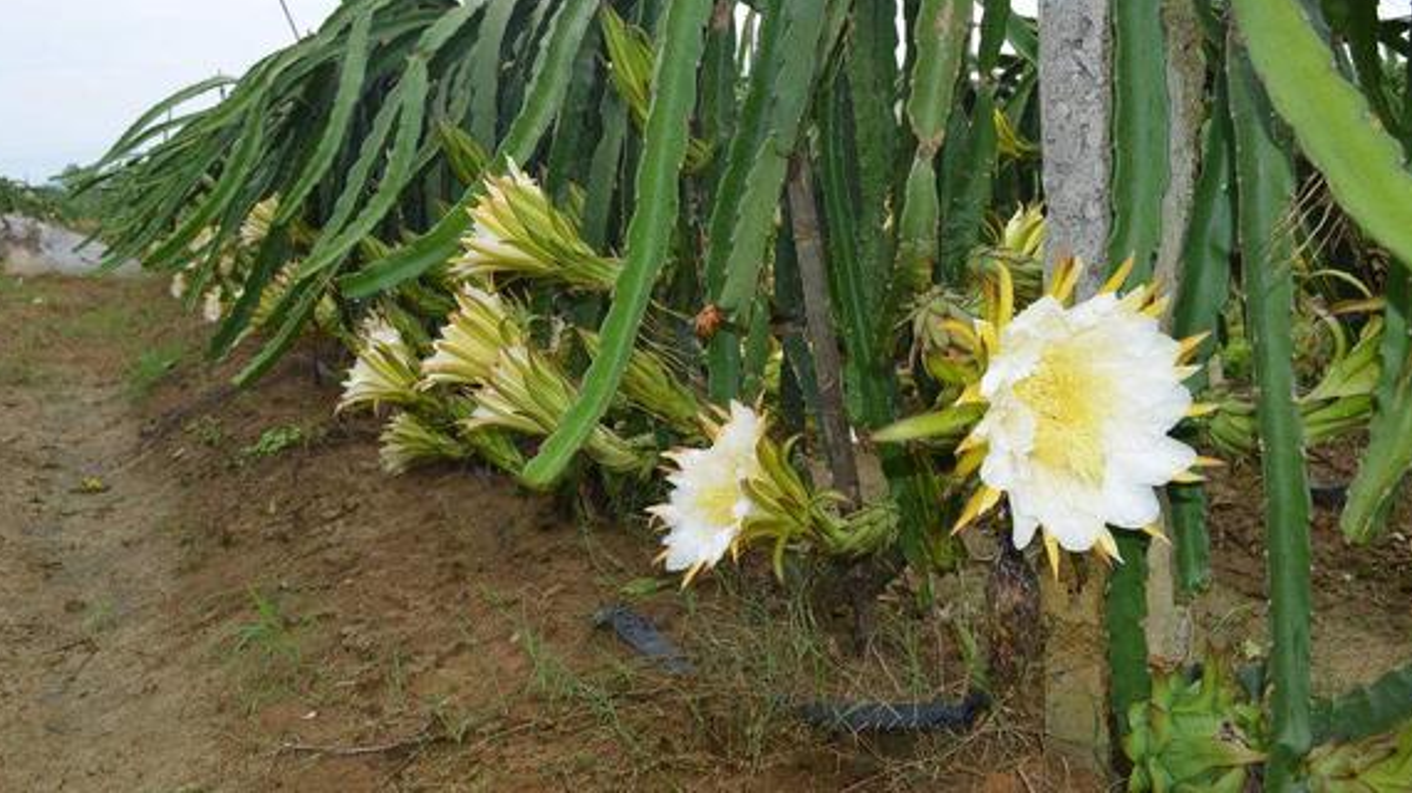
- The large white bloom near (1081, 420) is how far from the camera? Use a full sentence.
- The z-distance from the camera to the large white bloom near (1081, 420) is 2144 millimeters.
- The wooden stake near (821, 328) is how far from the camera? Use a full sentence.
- The z-distance from the camera to the wooden stake near (821, 328) is 2813 millimeters.
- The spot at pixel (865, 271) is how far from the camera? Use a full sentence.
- The z-distance from the camera to the spot at pixel (865, 271) is 2721 millimeters.
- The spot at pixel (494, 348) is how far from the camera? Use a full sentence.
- The z-distance from the camera to the spot at pixel (494, 348) is 3141 millimeters.
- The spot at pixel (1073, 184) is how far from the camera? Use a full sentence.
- The z-distance from the camera to the spot at pixel (1073, 184) is 2364 millimeters.
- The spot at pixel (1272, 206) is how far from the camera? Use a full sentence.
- The z-distance from the camera to the spot at pixel (1272, 206) is 2173 millimeters.
